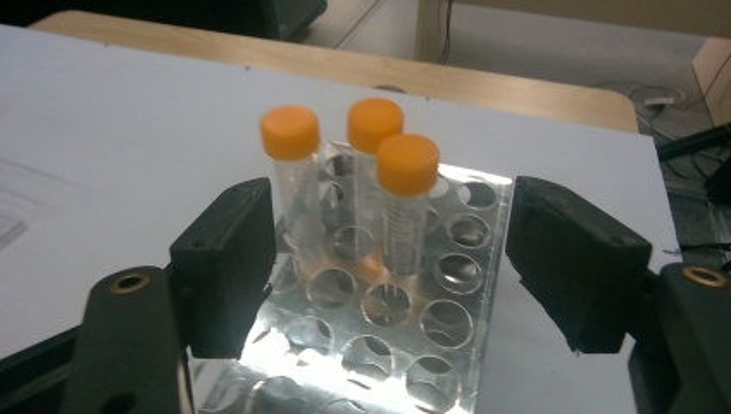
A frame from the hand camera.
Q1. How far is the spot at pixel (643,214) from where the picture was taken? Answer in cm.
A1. 27.0 cm

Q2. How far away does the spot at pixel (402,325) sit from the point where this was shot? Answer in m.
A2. 0.143 m

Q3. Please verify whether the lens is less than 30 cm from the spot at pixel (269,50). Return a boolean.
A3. False

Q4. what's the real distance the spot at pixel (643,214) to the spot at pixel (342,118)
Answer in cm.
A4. 25.3 cm

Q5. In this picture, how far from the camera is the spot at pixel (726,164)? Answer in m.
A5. 1.150 m

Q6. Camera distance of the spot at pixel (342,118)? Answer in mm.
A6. 350 mm

